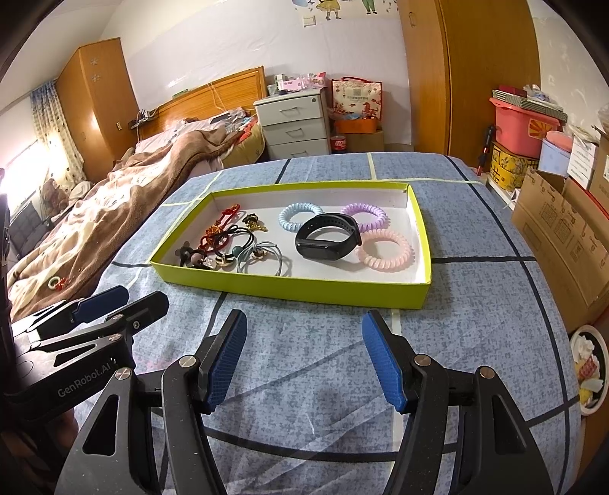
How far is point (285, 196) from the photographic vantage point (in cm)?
29.9

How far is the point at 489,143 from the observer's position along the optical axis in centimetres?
70.1

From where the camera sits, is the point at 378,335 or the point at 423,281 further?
the point at 423,281

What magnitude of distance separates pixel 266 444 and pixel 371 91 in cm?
172.2

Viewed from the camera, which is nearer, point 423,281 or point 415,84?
point 423,281

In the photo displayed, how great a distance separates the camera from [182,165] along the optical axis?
2.432 ft

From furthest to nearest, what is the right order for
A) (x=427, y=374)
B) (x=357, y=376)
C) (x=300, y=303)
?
1. (x=300, y=303)
2. (x=357, y=376)
3. (x=427, y=374)

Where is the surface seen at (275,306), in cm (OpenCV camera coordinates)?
(-2.3, 4.3, 19.6)

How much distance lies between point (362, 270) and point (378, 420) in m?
0.129

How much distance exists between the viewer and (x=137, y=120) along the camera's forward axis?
156.1cm

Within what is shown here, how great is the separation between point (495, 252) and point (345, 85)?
1561mm

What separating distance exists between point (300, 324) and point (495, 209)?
0.289 m

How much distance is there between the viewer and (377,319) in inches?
3.95

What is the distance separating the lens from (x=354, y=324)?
17.1cm

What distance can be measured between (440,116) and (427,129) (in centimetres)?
23.7

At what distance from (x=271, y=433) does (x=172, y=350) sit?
0.381 ft

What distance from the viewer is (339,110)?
137.2 centimetres

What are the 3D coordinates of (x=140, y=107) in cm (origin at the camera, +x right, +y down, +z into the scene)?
(-168.3, -154.0, 161.5)

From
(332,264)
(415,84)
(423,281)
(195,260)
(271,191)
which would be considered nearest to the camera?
(423,281)

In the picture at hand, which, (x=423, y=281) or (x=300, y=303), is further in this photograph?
(x=300, y=303)

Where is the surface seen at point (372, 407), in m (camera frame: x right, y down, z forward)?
(0.044, 0.097, 0.123)

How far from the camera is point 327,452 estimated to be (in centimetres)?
10.5

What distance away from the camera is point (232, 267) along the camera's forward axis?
23.9 centimetres
